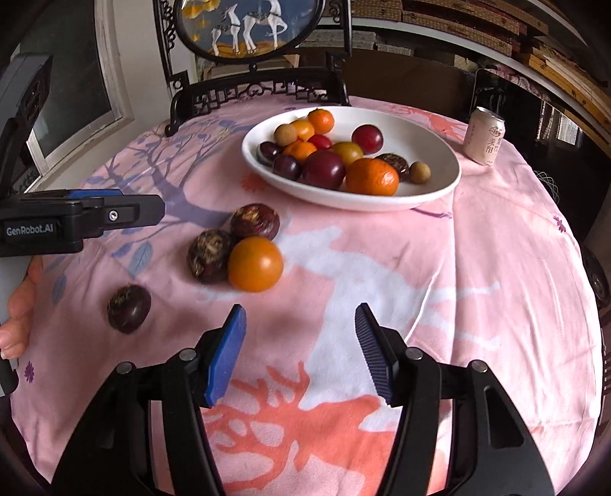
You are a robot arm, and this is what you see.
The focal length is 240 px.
If a scanner read this picture from top to bottom, which of the small orange fruit @ (323, 121) or the smooth orange round fruit @ (255, 266) would get scanned last?
Answer:
the smooth orange round fruit
If the left half of the photo were blacked out, could you still see the part of the white plate @ (406, 138)?
Answer:
yes
Sorting the small orange fruit @ (323, 121) and the smooth orange round fruit @ (255, 266) by pixel row counted from the top, smallest first, which ends up first in the list: the smooth orange round fruit @ (255, 266) or the small orange fruit @ (323, 121)?
Answer:
the small orange fruit
